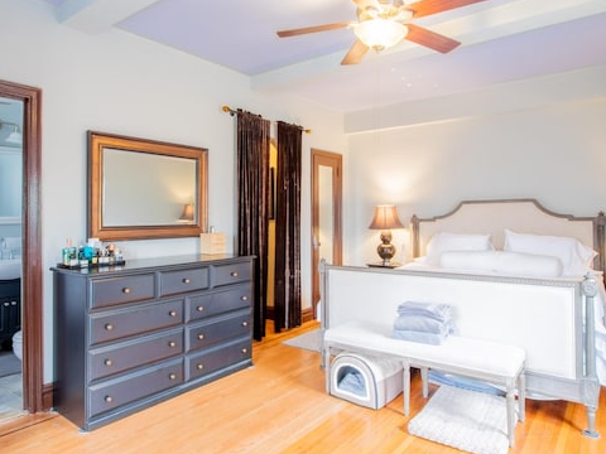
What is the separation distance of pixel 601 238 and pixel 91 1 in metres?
4.81

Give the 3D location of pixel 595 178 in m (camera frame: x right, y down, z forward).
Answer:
(2.91, -0.49, 4.45)

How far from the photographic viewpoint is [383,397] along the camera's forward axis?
297 centimetres

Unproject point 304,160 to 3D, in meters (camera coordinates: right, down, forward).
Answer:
(0.02, -0.80, 5.24)

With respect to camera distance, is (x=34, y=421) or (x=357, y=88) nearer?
(x=34, y=421)

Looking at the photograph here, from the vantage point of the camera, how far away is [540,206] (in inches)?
184

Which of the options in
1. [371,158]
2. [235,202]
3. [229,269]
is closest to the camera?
[229,269]

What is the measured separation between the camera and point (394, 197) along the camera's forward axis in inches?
226

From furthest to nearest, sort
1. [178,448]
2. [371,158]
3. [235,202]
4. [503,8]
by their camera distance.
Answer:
1. [371,158]
2. [235,202]
3. [503,8]
4. [178,448]

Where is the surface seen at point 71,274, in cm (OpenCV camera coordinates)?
(-145, 29, 270)

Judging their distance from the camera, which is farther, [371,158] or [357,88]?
[371,158]

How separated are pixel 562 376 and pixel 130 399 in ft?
8.81

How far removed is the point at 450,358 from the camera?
2631mm

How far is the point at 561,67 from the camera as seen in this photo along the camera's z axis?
4.17 meters

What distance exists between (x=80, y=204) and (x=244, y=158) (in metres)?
1.66

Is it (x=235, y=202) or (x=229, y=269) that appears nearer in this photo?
(x=229, y=269)

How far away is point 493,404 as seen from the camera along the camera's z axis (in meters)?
2.97

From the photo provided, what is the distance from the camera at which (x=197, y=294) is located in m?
3.27

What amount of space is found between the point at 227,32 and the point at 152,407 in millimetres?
2789

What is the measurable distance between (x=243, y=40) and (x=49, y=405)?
3.03m

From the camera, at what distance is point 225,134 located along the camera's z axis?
13.7 feet

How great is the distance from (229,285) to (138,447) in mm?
1358

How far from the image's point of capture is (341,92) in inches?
194
